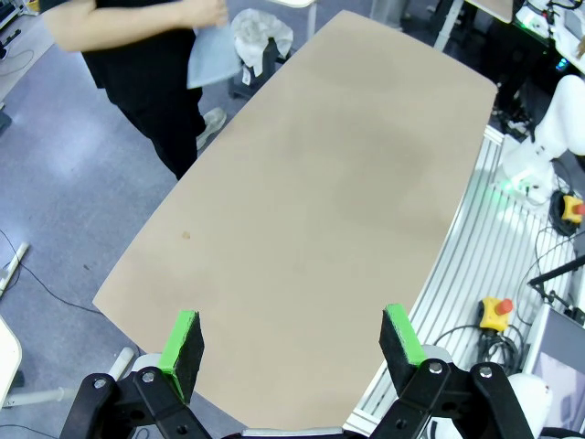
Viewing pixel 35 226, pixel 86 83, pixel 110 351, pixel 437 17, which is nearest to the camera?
pixel 110 351

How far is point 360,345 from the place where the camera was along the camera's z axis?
633 mm

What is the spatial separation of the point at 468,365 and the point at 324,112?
0.772 metres

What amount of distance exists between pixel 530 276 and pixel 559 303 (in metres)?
0.148

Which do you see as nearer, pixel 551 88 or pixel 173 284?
pixel 173 284

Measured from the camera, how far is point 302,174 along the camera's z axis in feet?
2.501

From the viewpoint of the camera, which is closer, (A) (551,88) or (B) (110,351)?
(B) (110,351)

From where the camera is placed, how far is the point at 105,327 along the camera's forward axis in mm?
1481

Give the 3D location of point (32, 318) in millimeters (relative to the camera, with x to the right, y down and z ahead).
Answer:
(-1518, 544, 1468)

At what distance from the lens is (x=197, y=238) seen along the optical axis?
0.708 meters

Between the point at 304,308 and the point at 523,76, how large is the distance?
2.015 m

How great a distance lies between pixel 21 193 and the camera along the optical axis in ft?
5.726

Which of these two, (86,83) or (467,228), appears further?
(86,83)

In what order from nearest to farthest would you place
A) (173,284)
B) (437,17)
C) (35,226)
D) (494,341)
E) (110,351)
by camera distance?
(173,284), (494,341), (110,351), (35,226), (437,17)

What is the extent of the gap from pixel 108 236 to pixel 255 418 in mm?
1459

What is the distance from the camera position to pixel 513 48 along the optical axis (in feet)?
4.775

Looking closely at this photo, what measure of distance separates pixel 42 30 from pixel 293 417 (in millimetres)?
4216

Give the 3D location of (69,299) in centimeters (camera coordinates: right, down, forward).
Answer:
(-122.5, 40.7, 152.1)

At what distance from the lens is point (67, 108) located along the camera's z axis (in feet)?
6.512

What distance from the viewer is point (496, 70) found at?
1.736m

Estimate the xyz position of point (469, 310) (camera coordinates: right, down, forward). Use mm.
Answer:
(483, 229, 791)

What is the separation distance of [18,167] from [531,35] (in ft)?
11.329

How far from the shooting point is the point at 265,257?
2.279 ft
